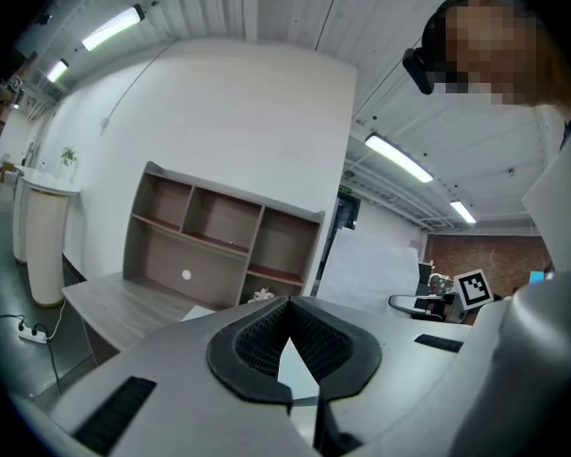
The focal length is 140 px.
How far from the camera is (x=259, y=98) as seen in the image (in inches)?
27.63

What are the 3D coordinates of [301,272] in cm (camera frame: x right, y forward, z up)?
(7.4, 66.1, -21.2)

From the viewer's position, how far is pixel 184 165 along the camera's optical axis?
0.648 m

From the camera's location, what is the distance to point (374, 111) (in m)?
1.273

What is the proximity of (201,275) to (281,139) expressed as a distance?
84.1 centimetres

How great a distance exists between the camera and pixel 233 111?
682 millimetres

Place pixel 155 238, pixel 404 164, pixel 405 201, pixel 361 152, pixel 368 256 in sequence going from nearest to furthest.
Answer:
pixel 368 256 → pixel 155 238 → pixel 404 164 → pixel 361 152 → pixel 405 201

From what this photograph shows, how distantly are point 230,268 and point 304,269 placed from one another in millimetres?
361

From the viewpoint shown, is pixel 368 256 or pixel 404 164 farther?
pixel 404 164

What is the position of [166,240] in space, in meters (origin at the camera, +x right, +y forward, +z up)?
(-0.625, 0.620, -0.065)

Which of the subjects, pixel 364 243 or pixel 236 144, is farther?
pixel 236 144

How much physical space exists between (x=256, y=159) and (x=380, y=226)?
13.064 ft

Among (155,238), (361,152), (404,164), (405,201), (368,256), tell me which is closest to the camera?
(368,256)

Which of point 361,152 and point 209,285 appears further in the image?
point 361,152

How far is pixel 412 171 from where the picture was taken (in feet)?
4.697

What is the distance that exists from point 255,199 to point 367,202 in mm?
3708

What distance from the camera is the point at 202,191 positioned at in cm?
59.5

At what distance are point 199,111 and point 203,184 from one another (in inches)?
20.52

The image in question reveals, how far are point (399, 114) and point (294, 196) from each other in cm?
181.8

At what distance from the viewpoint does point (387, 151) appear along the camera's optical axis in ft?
4.363

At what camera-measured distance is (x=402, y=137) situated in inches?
56.12

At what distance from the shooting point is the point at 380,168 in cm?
222.1

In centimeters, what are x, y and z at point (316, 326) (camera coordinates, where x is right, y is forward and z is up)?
(1.9, 7.7, -6.1)
